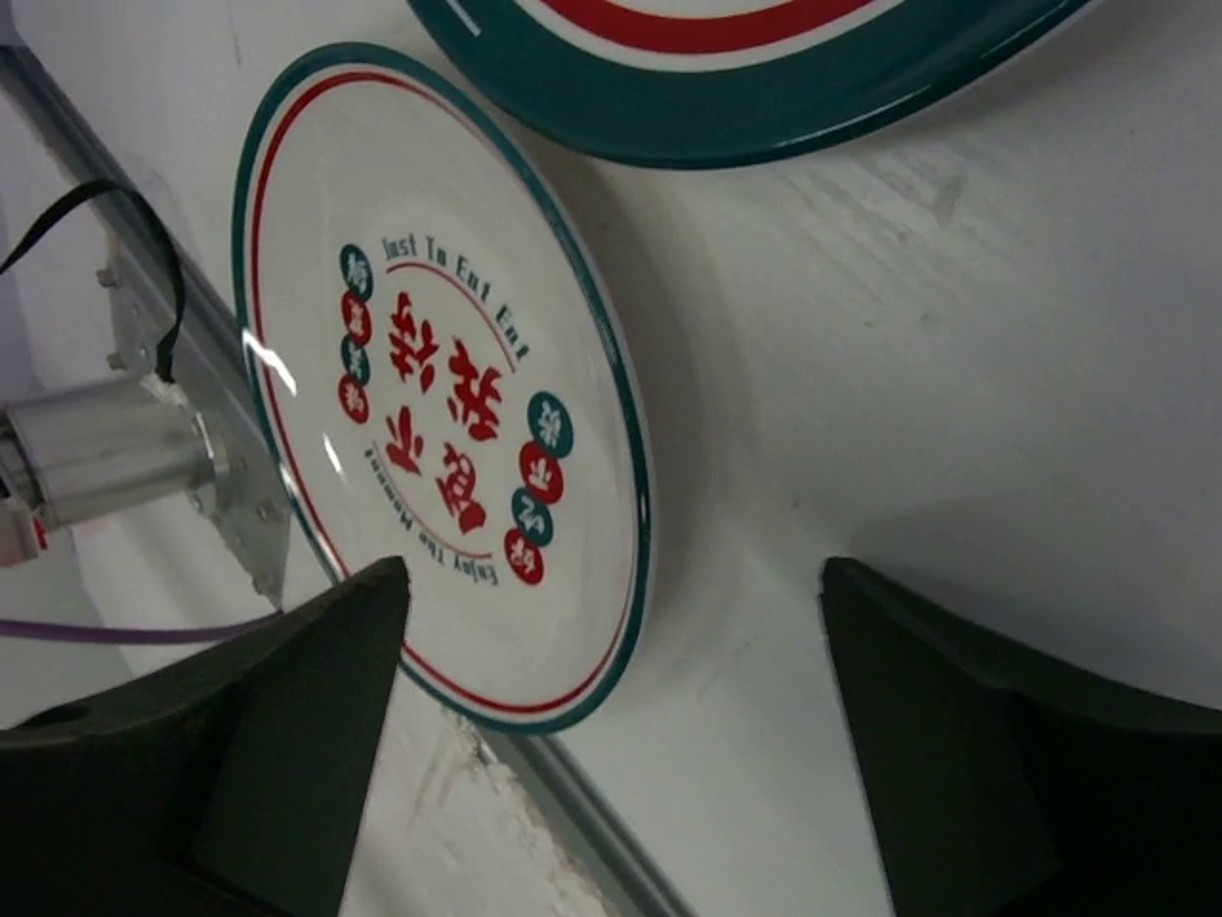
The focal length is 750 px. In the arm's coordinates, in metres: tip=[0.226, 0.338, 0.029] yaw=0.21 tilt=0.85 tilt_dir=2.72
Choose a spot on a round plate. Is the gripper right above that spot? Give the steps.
Round plate: pixel (440, 367)
Spot straight below the gripper: (716, 521)
Gap right in the image ~ -0.099 m
Gap up in the image ~ 0.020 m
Image right, in the arm's axes = (cos(yaw), sin(yaw)) = (cos(0.21), sin(0.21)) = (0.978, 0.208)
Image up, in the arm's axes = (-sin(yaw), cos(yaw)) = (-0.208, 0.978)
Move = gap right * image right + gap up * image up = -0.099 * (0.978, 0.208) + 0.020 * (-0.208, 0.978) = (-0.101, -0.001) m
New position = tip + move = (0.226, 0.338) + (-0.101, -0.001) = (0.125, 0.337) m
Distance to move = sqrt((-0.101)**2 + (-0.001)**2) = 0.101 m
Lined up (within 0.02 m)? 0.101 >= 0.02, so no
